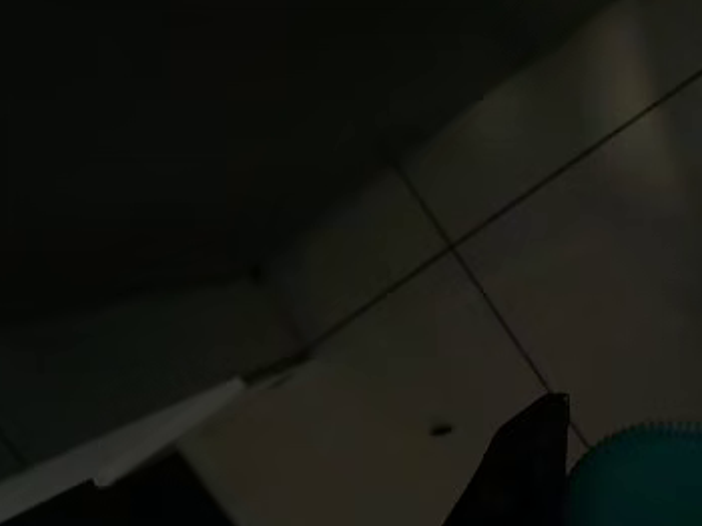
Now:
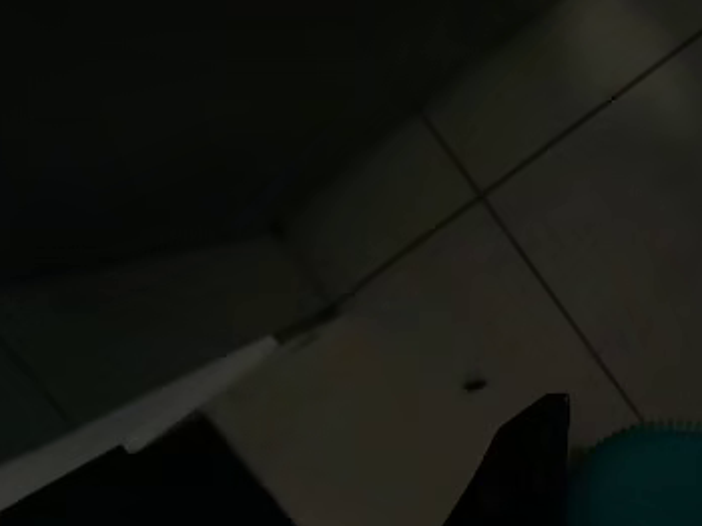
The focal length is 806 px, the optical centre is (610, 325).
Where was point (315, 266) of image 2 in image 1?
[290, 309]
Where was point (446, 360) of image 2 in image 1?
[414, 404]
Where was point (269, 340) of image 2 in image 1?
[237, 382]
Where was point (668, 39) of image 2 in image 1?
[635, 102]
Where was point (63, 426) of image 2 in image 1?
[20, 469]
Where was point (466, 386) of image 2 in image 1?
[433, 431]
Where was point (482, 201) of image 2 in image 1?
[452, 252]
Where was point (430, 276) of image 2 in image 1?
[400, 322]
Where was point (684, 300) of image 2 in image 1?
[647, 353]
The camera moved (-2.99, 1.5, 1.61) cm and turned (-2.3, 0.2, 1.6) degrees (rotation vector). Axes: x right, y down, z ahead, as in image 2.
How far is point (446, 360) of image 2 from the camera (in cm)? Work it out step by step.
In image 1: (414, 404)
Lens distortion: small
With the camera's turn undone = (414, 404) rotated by (2.3, -0.2, -1.6) degrees = (413, 377)
Shift in x = 413 - 446 = -33 px
Pixels from centre = 413 - 610 = -197 px
Depth = (focal length * move right - pixels from centre * move ahead) / shift = (806 * (-2.99) - (-197) * 1.61) / (-33) = (-2409.94 - (-317.17)) / (-33) = -2092.77 / (-33) = 63.4 cm
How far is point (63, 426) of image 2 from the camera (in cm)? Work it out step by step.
In image 1: (20, 469)
Lens distortion: too large to triangulate
Estimated depth ~ 35.9 cm
